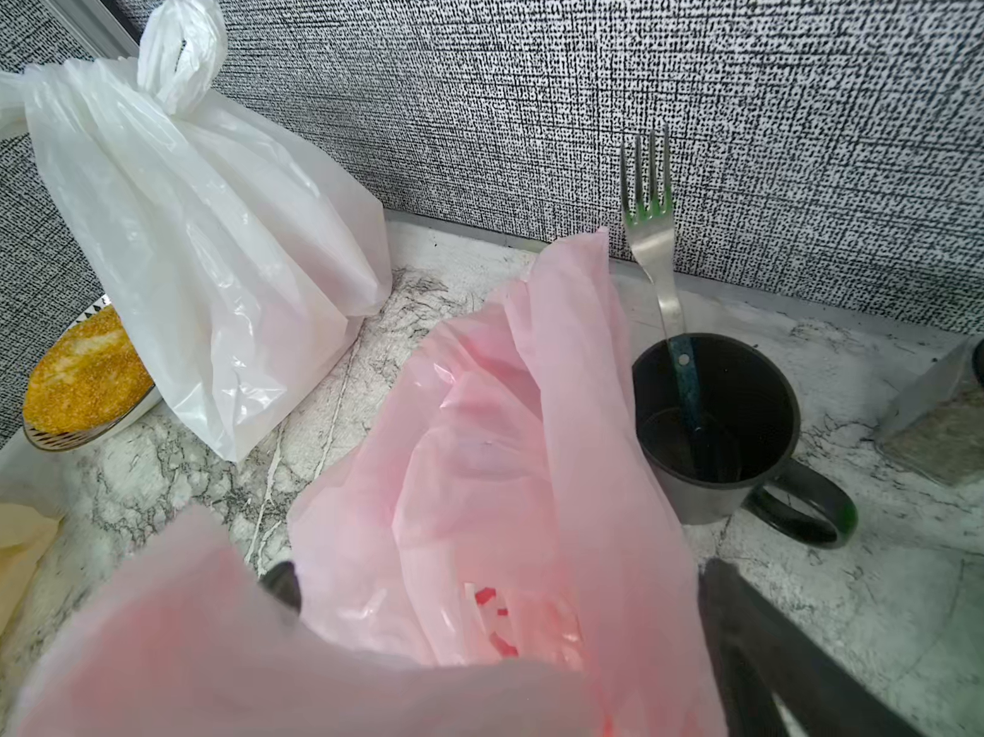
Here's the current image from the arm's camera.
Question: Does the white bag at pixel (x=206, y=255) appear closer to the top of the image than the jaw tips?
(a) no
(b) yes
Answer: b

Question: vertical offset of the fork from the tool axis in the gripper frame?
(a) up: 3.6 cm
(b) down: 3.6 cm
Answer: a

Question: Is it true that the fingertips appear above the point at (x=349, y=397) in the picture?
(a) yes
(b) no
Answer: b

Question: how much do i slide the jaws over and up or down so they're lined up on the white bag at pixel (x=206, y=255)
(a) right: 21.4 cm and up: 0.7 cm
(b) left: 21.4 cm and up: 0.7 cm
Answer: b

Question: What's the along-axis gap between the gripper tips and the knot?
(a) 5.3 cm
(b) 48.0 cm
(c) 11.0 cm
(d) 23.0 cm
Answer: d

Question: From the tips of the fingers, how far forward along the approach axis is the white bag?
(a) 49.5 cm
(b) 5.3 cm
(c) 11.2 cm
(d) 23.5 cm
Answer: d

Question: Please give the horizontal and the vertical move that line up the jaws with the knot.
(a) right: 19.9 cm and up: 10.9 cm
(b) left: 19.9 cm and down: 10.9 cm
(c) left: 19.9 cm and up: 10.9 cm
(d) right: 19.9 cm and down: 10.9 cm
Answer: c

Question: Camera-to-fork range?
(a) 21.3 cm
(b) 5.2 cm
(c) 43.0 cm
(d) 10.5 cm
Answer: a

